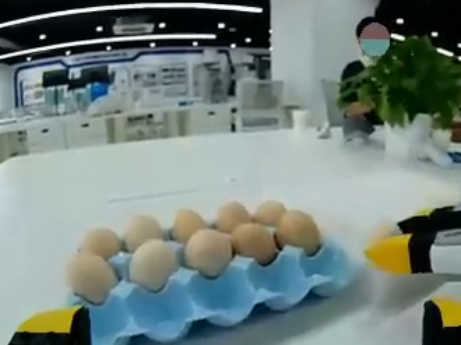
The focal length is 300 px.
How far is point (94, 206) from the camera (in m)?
0.449
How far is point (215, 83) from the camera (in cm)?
350.9
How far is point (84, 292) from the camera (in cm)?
18.9
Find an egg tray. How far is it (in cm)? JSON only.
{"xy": [161, 316], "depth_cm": 19.5}
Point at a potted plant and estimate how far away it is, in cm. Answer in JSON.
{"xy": [412, 87], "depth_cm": 62.6}
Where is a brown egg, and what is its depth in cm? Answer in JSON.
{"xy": [254, 240], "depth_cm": 25.1}
